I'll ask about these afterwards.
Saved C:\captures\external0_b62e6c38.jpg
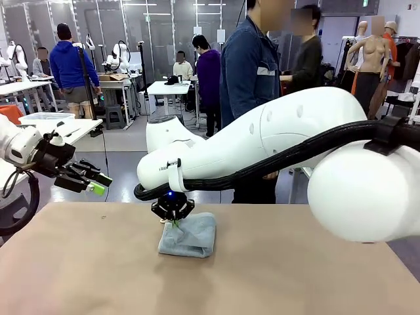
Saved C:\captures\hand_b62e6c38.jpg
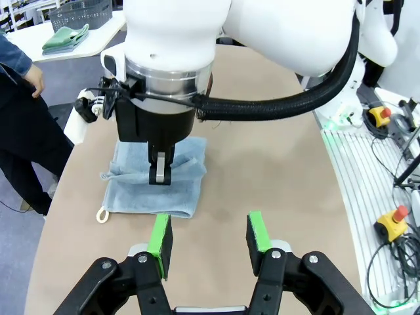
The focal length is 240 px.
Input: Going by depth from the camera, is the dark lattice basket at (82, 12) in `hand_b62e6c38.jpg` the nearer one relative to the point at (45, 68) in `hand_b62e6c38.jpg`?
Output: Yes
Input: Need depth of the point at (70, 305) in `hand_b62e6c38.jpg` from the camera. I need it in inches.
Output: 2.6 inches
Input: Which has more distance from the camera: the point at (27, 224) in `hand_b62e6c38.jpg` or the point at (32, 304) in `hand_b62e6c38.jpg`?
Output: The point at (27, 224) in `hand_b62e6c38.jpg`
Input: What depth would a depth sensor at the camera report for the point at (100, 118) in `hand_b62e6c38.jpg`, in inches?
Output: 21.5 inches
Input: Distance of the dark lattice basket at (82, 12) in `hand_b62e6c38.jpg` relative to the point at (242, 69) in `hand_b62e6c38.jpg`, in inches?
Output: 33.5 inches
